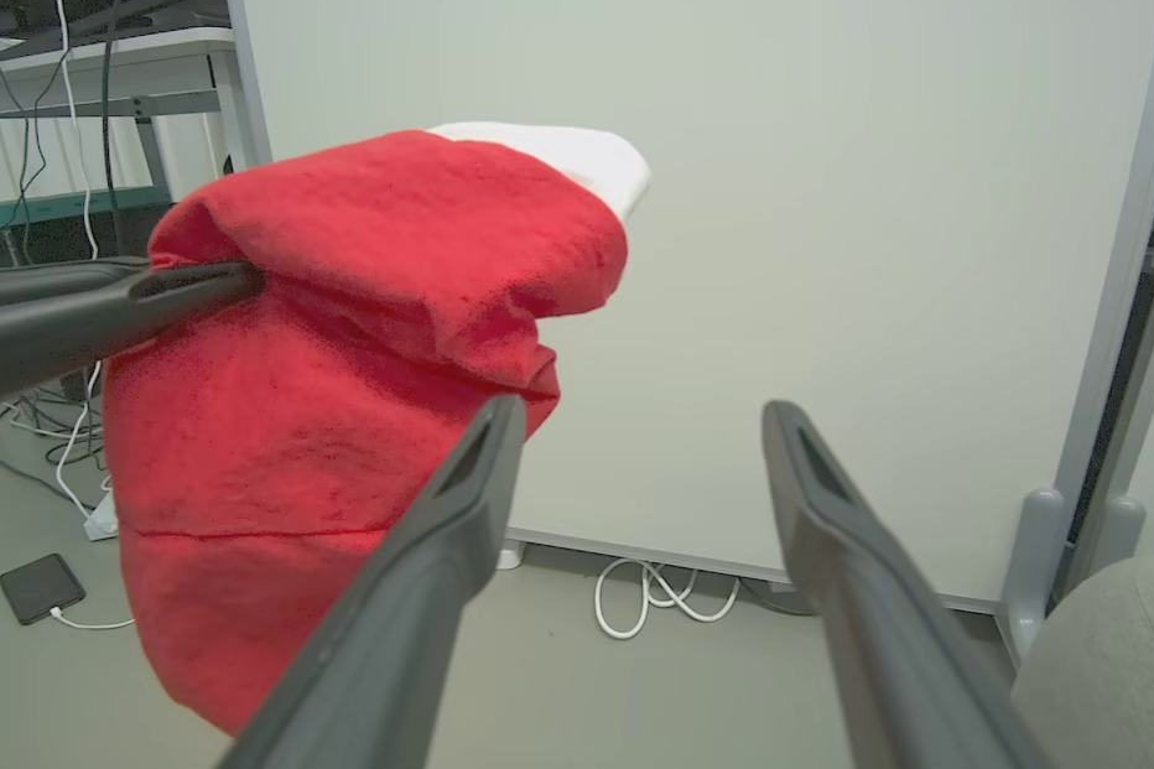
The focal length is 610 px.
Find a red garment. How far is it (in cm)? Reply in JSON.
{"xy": [287, 410], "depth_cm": 14.6}
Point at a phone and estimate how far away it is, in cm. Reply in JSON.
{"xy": [40, 586], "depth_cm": 89.9}
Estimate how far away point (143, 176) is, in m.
1.918
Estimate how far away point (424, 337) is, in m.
0.142
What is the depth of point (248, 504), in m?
0.141
